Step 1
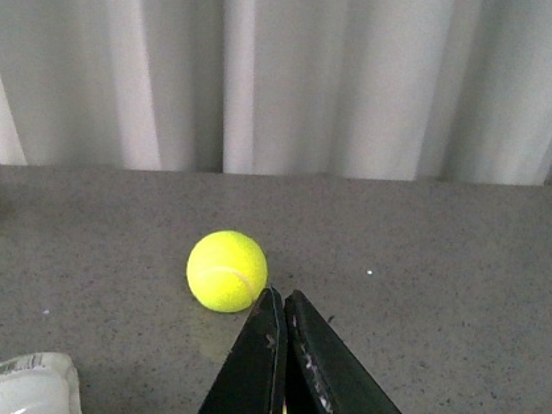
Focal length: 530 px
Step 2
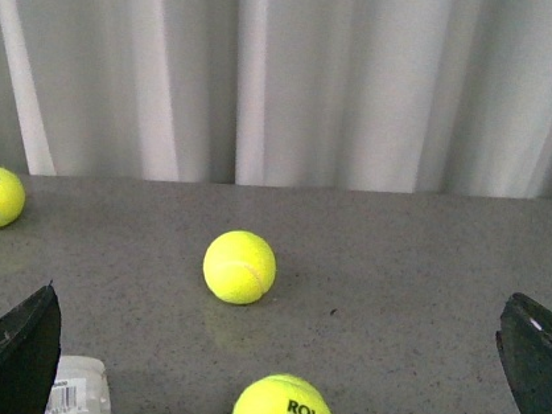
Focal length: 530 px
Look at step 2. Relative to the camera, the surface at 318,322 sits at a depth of 49.1 centimetres.
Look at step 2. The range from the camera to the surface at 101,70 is 63.4 centimetres.
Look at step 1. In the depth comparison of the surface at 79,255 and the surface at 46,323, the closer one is the surface at 46,323.
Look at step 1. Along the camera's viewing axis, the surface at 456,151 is 67.6 centimetres out.
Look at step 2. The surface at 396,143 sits 66.5 centimetres from the camera.
